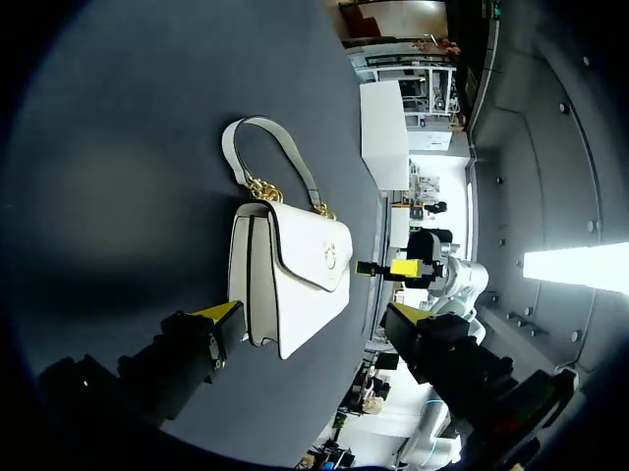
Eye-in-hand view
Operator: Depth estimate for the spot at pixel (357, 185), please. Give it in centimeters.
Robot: 57.4 centimetres
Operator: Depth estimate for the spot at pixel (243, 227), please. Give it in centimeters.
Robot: 17.4 centimetres
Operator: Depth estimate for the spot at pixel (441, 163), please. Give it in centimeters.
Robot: 485.7 centimetres
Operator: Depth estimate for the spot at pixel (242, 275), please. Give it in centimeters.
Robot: 17.3 centimetres
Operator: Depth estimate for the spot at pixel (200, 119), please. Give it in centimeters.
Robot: 13.5 centimetres
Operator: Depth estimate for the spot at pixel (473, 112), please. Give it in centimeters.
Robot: 302.2 centimetres
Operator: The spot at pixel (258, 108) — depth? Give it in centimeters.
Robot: 19.7 centimetres
